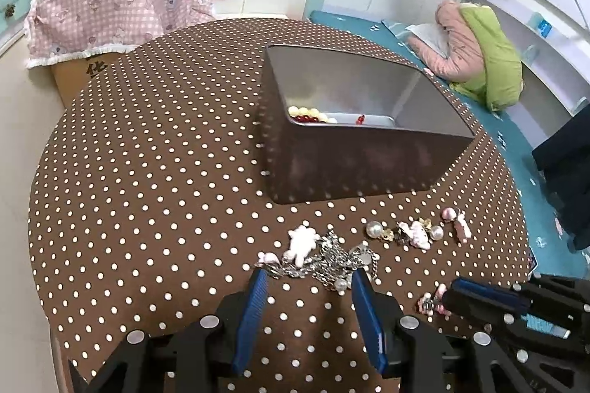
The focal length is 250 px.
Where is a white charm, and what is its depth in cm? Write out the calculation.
Location: (303, 237)
Opposite edges: (287, 259), (310, 227)
Size in pixels = √((310 − 287)² + (259 − 227)²) = 39 px
Real size ≈ 2.4 cm
Distance = focal length × real size / size in pixels = 250 × 2.4 / 39 = 15.4 cm
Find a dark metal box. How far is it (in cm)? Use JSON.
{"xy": [412, 133], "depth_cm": 13.1}
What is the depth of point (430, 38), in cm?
106.9
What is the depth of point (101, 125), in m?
0.165
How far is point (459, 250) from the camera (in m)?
0.182
